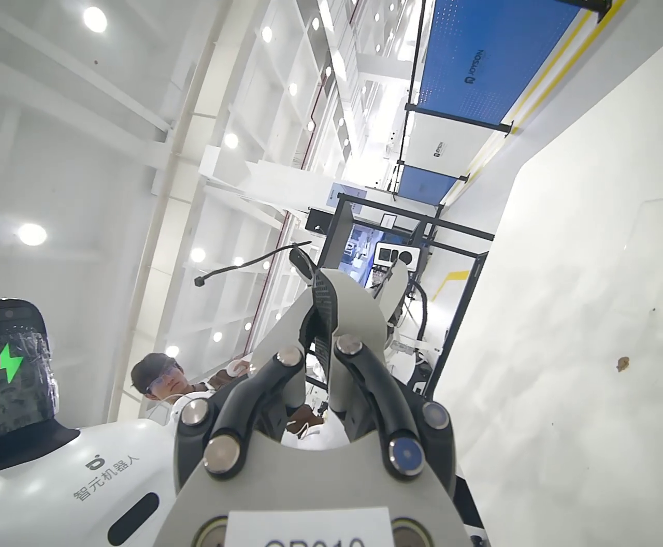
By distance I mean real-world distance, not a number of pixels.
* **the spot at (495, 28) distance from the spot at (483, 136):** 0.99 m
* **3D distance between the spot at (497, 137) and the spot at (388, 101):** 3.42 m
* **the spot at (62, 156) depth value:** 1.89 m
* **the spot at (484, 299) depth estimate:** 0.52 m
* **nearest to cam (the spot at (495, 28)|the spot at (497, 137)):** the spot at (495, 28)
